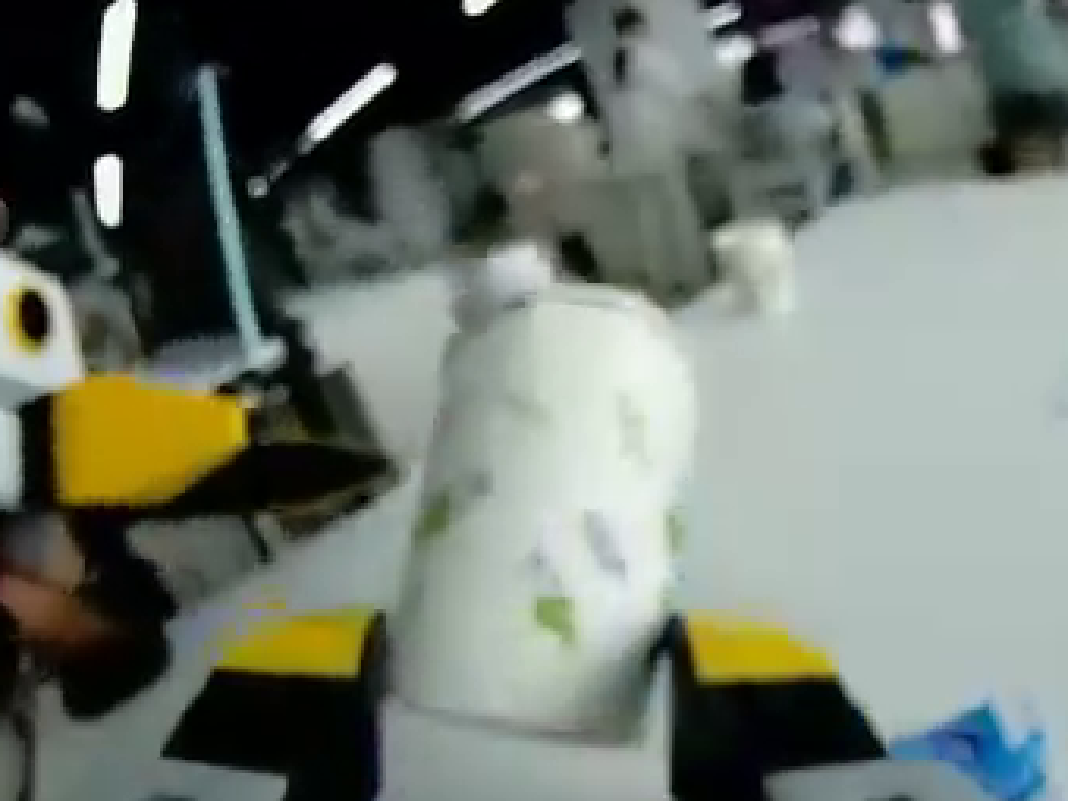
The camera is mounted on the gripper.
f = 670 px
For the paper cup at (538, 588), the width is 0.046 m.
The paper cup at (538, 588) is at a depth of 0.100 m.
